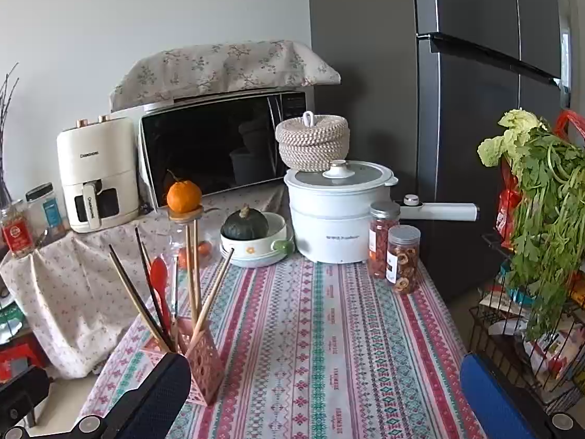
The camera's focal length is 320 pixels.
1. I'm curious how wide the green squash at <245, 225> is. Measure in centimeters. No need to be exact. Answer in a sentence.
The green squash at <245, 225> is roughly 10 centimeters across.
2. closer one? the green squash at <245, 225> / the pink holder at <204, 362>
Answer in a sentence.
Looking at the green squash at <245, 225> and the pink holder at <204, 362>, the camera sits closer to the pink holder.
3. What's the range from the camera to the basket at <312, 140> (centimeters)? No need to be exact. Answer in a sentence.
The z-distance from the camera to the basket at <312, 140> is 64 centimeters.
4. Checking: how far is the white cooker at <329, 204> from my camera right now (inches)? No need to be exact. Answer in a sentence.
The z-distance from the camera to the white cooker at <329, 204> is 24 inches.
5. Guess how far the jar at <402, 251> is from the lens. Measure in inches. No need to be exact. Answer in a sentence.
Looking through the camera, the jar at <402, 251> is about 22 inches away.
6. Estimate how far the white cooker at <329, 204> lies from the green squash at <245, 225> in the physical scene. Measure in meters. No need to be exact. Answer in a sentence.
Between the green squash at <245, 225> and the white cooker at <329, 204>, the distance is 0.20 meters.
